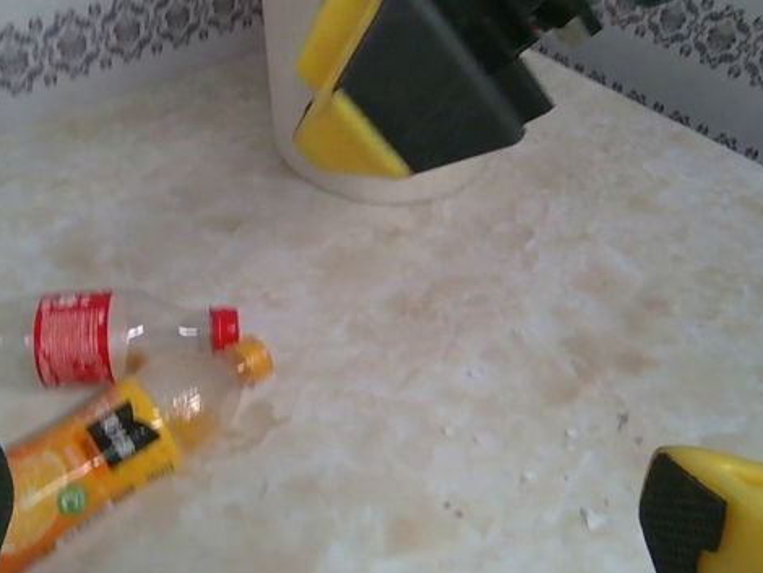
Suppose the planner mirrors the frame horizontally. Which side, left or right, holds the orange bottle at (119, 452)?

right

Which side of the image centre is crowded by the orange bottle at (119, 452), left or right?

left

